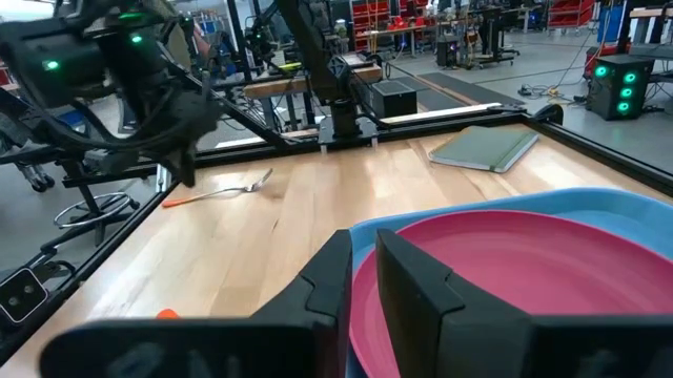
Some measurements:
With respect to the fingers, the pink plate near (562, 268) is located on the right.
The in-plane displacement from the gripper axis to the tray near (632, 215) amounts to 31.4 centimetres right and 10.2 centimetres down.
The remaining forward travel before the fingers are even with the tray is 24.3 centimetres.
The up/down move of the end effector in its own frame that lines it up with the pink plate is 12.1 centimetres down.
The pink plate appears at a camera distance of 31.2 centimetres.
